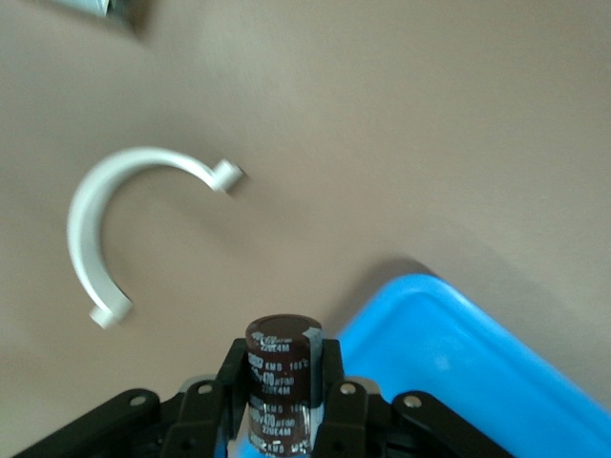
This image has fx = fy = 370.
(1) How far is the dark brown capacitor seen at (279, 377) located from the white C-shaped clip seen at (84, 230)? [cm]
Solution: approximately 29.0 centimetres
(2) How far is the spot at pixel (181, 257) located from the spot at pixel (418, 292)? [cm]
Solution: approximately 21.4 centimetres
(3) How far is the spot at pixel (157, 273) located from the spot at pixel (71, 405)? [cm]
Solution: approximately 18.5 centimetres
